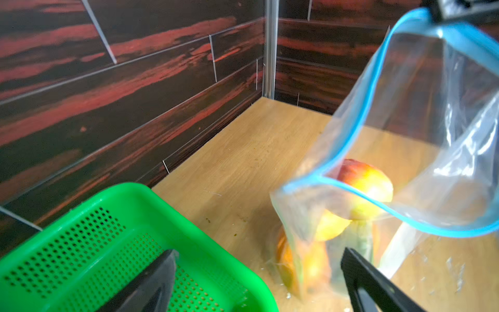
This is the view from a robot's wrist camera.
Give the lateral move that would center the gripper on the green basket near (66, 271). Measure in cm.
left 31 centimeters
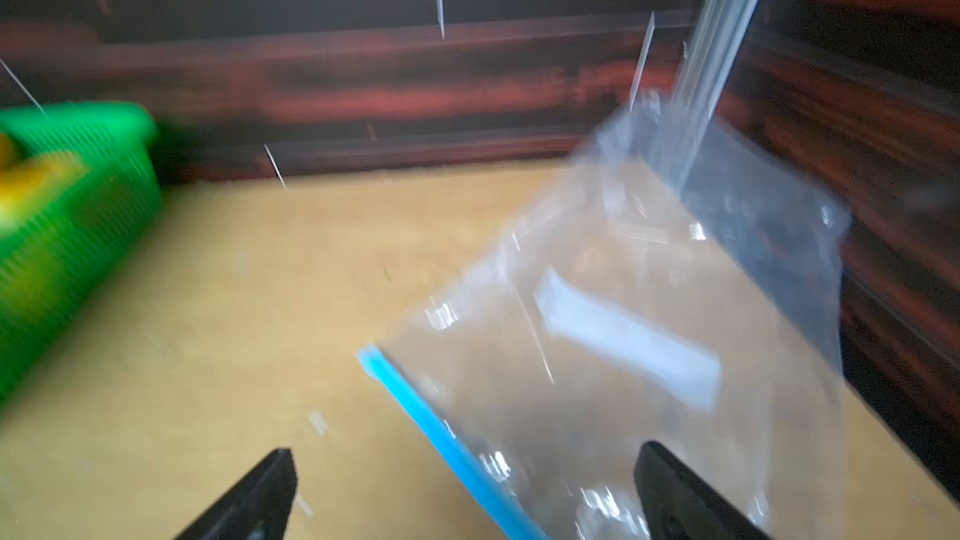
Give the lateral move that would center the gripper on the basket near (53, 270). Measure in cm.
left 33 centimeters
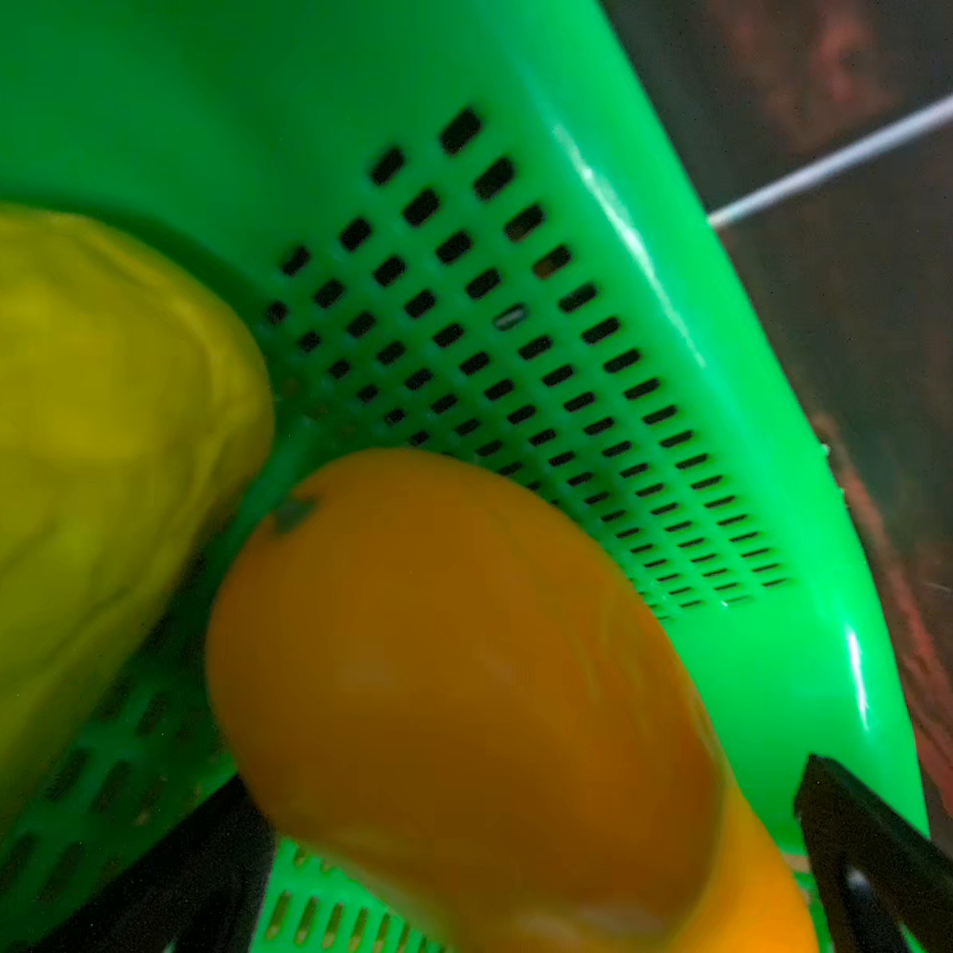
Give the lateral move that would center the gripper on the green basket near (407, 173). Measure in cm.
left 2 centimeters
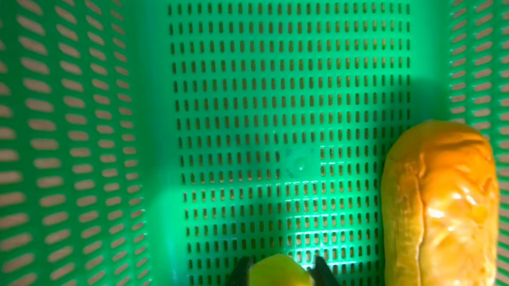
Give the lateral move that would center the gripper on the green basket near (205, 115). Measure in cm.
left 5 centimeters
